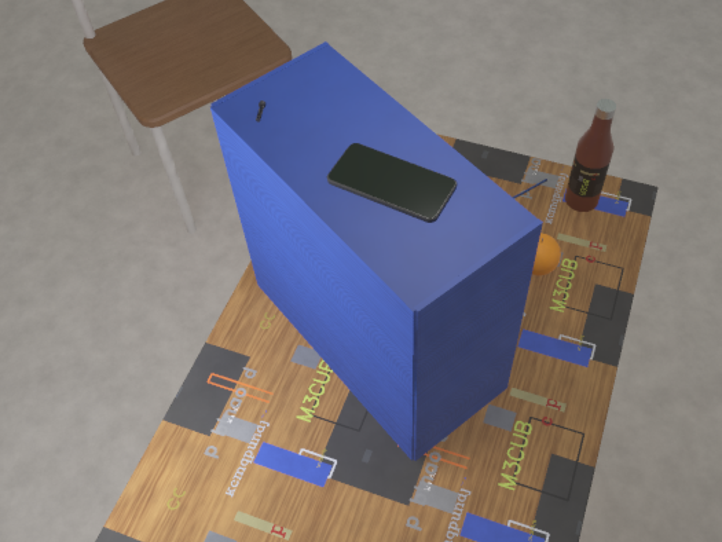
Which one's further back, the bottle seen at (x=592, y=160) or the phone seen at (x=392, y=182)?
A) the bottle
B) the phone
A) the bottle
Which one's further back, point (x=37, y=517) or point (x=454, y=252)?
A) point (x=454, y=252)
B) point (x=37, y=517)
B) point (x=37, y=517)
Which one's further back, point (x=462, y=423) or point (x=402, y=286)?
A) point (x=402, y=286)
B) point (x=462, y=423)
B) point (x=462, y=423)
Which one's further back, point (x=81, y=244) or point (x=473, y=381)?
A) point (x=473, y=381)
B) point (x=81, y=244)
B) point (x=81, y=244)
